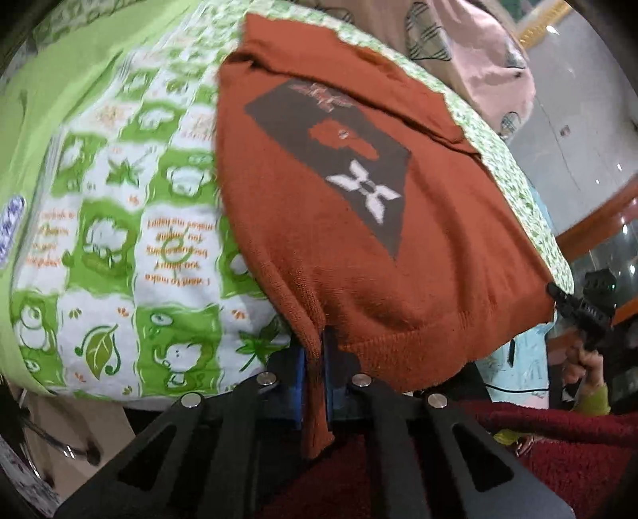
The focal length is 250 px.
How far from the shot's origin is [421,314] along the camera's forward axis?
0.16 m

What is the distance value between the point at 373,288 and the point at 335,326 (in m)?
0.03

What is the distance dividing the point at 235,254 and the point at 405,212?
14.4cm

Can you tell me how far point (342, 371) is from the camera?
82 millimetres

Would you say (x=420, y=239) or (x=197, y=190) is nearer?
(x=197, y=190)

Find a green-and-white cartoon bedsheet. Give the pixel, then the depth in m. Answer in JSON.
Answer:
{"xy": [120, 240], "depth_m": 0.093}

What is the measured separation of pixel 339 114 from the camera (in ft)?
0.67

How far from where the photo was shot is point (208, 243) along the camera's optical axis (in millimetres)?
112

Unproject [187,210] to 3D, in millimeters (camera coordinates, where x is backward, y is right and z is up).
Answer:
(-113, -65, 30)

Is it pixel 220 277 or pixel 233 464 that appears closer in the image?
pixel 233 464

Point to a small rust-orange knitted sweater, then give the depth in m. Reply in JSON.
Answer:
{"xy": [319, 224], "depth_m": 0.145}

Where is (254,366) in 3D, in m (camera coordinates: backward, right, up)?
(-0.110, -0.029, -0.046)

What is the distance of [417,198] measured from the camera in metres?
0.21

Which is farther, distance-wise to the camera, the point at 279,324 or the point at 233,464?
the point at 279,324

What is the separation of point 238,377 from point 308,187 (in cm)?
11.7

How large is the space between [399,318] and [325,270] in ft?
0.20

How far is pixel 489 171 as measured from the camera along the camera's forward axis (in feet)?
1.25

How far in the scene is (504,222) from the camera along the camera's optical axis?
31.5cm

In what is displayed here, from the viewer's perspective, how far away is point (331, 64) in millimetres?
243
